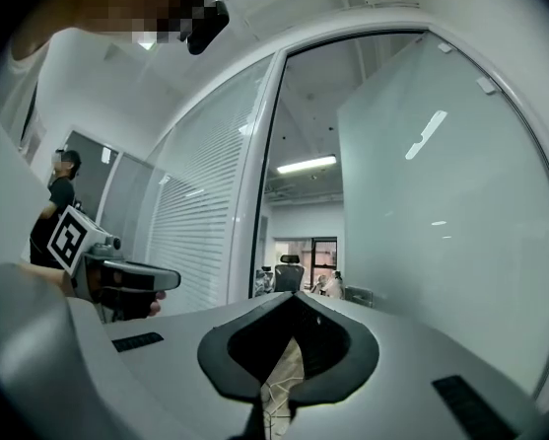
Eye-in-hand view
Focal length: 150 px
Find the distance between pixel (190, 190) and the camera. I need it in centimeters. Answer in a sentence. The camera is separated from pixel (190, 190) by 63 cm.
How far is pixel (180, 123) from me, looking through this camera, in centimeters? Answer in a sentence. The depth of pixel (180, 123) is 117 cm.
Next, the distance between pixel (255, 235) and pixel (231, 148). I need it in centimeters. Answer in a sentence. The actual distance between pixel (255, 235) and pixel (231, 148) is close to 36 cm.
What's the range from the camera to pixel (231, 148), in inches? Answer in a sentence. In this image, the depth of pixel (231, 148) is roughly 21 in.
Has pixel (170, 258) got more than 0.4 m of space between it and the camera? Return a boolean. true
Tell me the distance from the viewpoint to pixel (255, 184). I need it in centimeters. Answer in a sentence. Pixel (255, 184) is at a depth of 44 cm.
